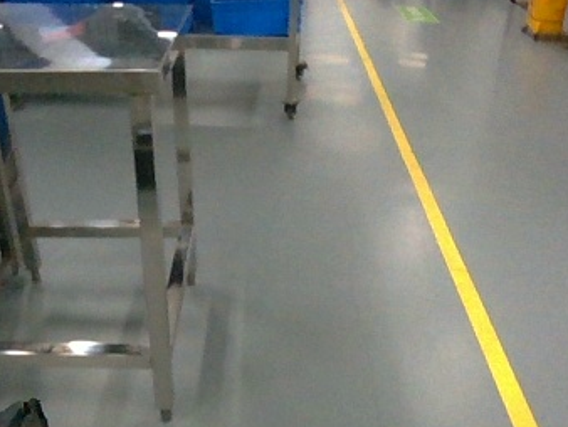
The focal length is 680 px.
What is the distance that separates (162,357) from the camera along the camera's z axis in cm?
137.0

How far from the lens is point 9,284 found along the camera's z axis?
76.93 inches

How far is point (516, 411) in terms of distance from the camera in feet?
5.025

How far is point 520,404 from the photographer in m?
1.551

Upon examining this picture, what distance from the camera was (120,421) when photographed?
1.461 meters

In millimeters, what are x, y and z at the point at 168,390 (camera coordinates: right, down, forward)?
(-248, 382, 1419)

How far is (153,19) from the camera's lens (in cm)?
148.0

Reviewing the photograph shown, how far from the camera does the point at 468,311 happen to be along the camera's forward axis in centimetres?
189.1

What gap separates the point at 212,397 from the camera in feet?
5.059

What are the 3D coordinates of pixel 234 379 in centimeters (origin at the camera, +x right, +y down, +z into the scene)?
(-12.0, 40.1, 160.2)

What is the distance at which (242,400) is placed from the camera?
1.533 m

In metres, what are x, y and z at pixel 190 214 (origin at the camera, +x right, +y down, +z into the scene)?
(-0.261, 0.004, 1.877)
